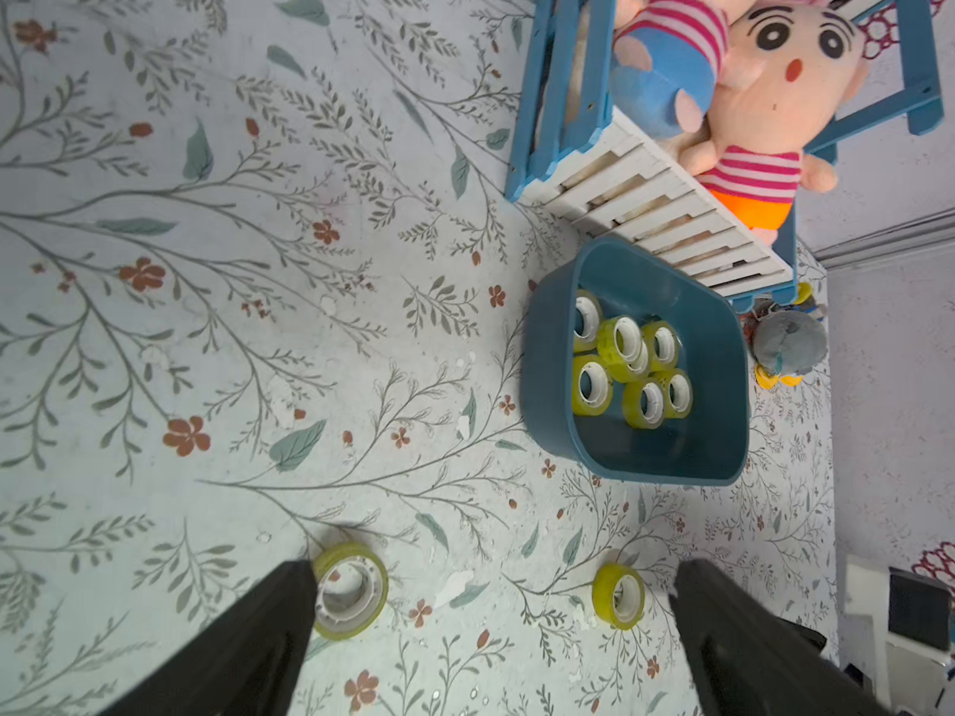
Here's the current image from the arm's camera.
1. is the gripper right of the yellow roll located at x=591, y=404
No.
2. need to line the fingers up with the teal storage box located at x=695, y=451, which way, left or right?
Easy: right.
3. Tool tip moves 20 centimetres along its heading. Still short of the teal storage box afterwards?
Yes.
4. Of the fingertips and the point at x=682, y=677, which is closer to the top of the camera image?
The fingertips are closer to the top edge than the point at x=682, y=677.
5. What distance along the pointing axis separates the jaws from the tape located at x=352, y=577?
About 9.2 centimetres, forward only.
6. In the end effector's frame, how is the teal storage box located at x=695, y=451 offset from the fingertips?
It's 19.7 centimetres to the right, 18.4 centimetres down and 26.7 centimetres forward in the gripper's frame.
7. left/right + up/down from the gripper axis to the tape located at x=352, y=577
To line the gripper up with the tape located at x=352, y=577 in its own frame, it should move 9.0 centimetres to the left and 12.7 centimetres down.
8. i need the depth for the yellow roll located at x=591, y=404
About 34.4 centimetres.
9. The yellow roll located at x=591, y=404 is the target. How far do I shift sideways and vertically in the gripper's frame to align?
Aligning the claw with the yellow roll located at x=591, y=404 in the gripper's frame takes 7.3 centimetres to the right and 10.3 centimetres down.
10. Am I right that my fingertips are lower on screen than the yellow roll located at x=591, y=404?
Yes.
